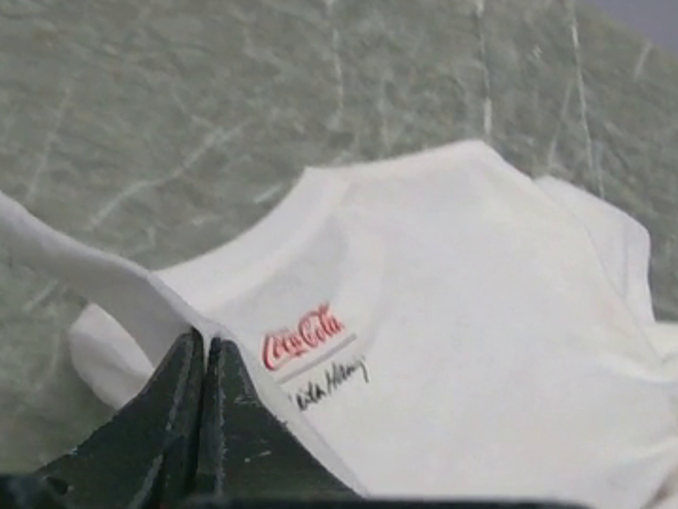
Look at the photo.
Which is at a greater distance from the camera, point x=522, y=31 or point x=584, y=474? Point x=522, y=31
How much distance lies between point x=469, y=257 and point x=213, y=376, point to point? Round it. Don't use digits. Fifteen inches
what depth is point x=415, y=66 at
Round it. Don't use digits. Twenty-two inches
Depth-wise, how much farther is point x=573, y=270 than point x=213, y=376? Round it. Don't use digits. Sixteen inches
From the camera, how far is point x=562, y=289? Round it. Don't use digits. Twenty inches
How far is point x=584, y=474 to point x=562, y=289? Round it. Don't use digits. Five inches
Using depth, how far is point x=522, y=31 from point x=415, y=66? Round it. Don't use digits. Five inches
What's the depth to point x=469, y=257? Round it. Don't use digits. Nineteen inches
